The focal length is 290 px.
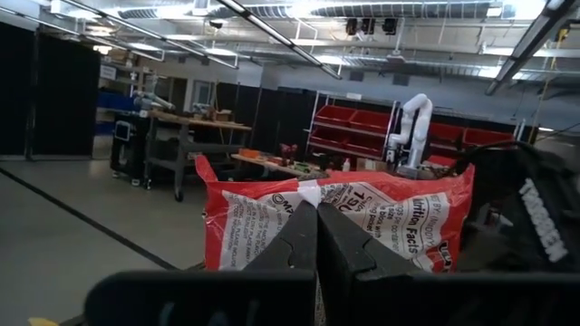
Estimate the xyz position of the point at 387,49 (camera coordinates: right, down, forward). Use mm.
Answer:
(1413, -1737, 4328)

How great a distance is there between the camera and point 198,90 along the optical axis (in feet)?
15.436

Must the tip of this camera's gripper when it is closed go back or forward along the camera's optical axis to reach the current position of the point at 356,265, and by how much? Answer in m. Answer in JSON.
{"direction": "back", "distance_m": 0.048}

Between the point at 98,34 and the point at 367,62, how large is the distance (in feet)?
14.439

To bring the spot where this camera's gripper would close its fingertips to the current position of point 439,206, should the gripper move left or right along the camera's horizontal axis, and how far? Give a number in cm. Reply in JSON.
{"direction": "right", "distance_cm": 5.0}

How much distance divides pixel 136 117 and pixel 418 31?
3879 mm

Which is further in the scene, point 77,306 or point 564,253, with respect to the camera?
point 77,306

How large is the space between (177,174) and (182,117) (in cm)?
68.2

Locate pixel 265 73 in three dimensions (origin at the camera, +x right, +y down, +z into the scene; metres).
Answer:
(-0.448, -1.589, 5.025)

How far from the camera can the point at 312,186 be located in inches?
4.38

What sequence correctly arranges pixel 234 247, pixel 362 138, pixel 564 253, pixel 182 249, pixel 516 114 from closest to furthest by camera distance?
1. pixel 234 247
2. pixel 564 253
3. pixel 182 249
4. pixel 362 138
5. pixel 516 114

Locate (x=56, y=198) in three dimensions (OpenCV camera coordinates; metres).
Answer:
(-2.293, 0.315, 2.826)

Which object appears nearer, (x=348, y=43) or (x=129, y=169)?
(x=129, y=169)

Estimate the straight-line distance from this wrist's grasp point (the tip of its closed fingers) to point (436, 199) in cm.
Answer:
5.0

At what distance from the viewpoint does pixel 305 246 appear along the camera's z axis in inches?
2.74

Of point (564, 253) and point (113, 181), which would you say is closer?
point (564, 253)

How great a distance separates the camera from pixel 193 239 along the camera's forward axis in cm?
259.1

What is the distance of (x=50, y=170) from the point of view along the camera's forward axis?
3.557m

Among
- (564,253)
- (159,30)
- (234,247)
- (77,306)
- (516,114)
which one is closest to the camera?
(234,247)

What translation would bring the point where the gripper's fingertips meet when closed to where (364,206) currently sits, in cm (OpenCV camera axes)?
(1.8, -0.4, 0.3)

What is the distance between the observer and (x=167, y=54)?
5.056 meters

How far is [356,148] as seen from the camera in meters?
3.628

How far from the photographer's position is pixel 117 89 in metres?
4.554

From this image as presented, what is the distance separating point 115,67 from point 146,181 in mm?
2137

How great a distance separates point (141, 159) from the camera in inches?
146.03

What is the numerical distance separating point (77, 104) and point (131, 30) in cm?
174.5

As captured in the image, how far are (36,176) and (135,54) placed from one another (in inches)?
102.18
